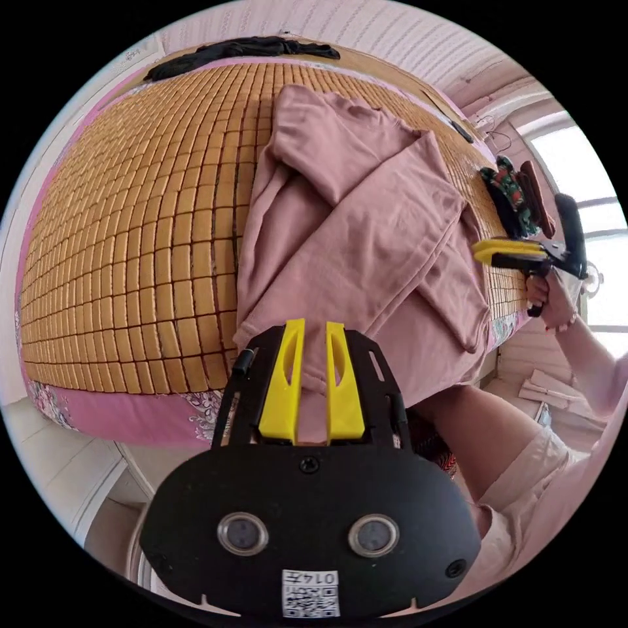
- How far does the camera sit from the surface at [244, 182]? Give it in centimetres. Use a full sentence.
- The range from the camera to the surface at [244, 182] is 16.9 cm.
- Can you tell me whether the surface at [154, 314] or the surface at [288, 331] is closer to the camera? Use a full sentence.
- Out of the surface at [154, 314] and the surface at [288, 331], closest to the camera is the surface at [288, 331].
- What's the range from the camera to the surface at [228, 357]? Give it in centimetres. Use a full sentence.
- The distance between the camera and the surface at [228, 357] comes out to 16.7 cm.
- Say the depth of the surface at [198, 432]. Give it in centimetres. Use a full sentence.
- The surface at [198, 432] is at a depth of 16.1 cm.
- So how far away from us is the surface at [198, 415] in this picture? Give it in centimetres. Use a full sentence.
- The depth of the surface at [198, 415] is 15.9 cm.
